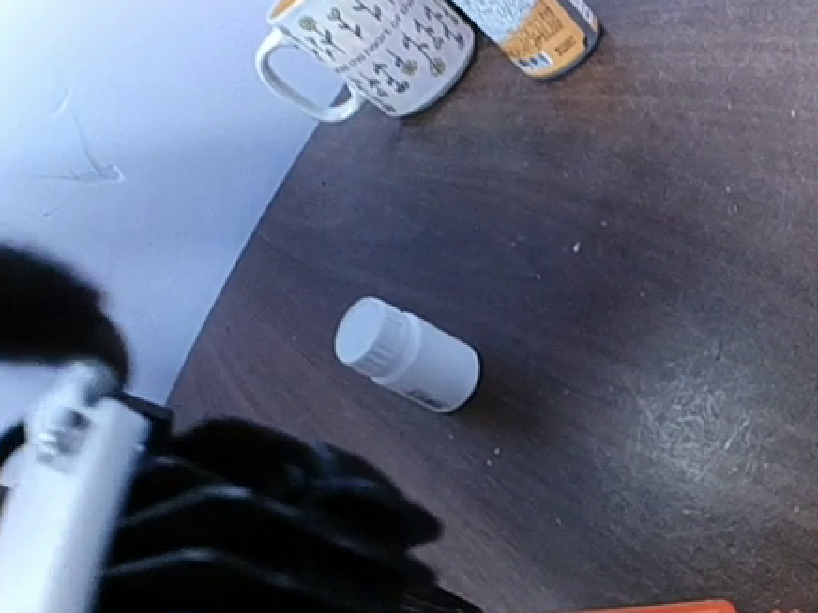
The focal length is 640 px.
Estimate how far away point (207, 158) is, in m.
0.528
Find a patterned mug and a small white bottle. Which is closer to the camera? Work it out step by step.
Patterned mug: pixel (353, 10), depth: about 33.3 cm
Small white bottle: pixel (404, 353), depth: about 25.1 cm
Depths: 25.1 < 33.3
Answer: small white bottle
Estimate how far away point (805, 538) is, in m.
0.169
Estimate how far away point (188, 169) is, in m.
0.521
